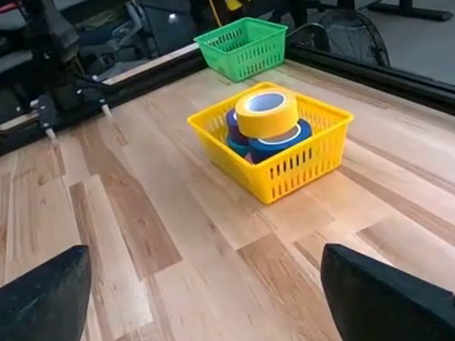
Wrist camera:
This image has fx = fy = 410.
nearest pick (the green basket at (243, 50), the tape at (268, 107)): the tape
the tape at (268, 107) aperture needed: 5.7 cm
camera-to-yellow basket at (285, 172) distance: 37.4 cm
